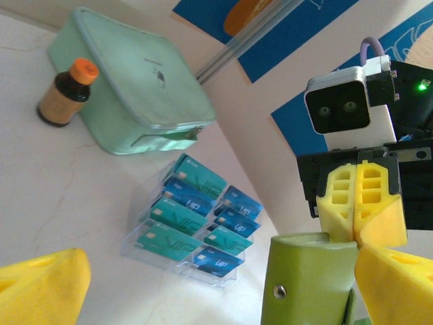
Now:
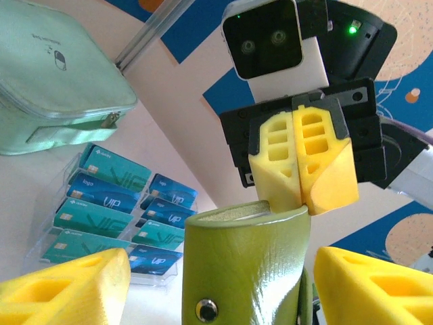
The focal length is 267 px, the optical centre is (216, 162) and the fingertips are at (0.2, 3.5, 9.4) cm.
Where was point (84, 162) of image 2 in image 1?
[176, 168]
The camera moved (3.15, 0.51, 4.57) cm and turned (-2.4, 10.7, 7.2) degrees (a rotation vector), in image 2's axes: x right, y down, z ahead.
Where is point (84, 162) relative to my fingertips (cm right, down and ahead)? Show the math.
Match in image 1: (176, 168)
Lens distortion: small
Without the rotation = (176, 168) rotated by (2.4, -10.7, -7.2) degrees = (124, 165)
Disparity in x = 124 - 84 = 40 px
Pixels from centre = 124 - 216 = -92 px
Depth = (focal length × move right - pixels from centre × move ahead) / disparity = (267 × 3.15 - (-92) × 4.57) / 40 = (841.05 - (-420.44)) / 40 = 1261.49 / 40 = 31.5 cm
Right of the camera ≈ -15.8 cm
Down from the camera ≈ 0.0 cm
From the fingertips = (right, down, depth) - fingertips = (-15.8, 0.0, 31.5) - (0.2, 3.5, 9.4) = (-16.0, -3.5, 22.1) cm
Between the fingers? no
